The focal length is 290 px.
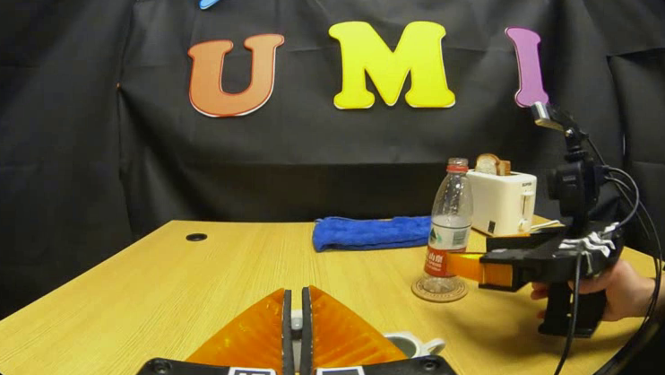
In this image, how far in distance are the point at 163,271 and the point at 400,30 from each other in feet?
2.912

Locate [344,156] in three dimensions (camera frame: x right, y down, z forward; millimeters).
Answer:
(33, -91, 743)

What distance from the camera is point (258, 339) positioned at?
3.74 inches

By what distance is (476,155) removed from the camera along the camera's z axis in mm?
731

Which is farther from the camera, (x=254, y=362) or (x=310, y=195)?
(x=310, y=195)

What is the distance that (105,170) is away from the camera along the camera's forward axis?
26.45 inches

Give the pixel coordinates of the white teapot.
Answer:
[413,344]

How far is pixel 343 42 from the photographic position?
2.335 feet

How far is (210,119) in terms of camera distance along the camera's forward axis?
75.1 centimetres

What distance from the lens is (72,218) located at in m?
0.553

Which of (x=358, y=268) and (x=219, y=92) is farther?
(x=219, y=92)

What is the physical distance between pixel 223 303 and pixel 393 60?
75.6 cm

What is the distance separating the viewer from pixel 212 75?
2.447 ft

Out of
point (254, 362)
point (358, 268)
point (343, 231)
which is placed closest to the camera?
point (254, 362)

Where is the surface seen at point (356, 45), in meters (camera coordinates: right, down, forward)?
(0.078, -0.448, 0.711)

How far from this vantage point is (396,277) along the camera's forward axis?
450 millimetres

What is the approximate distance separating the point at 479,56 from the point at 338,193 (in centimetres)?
62.3

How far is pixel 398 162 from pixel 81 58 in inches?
40.06
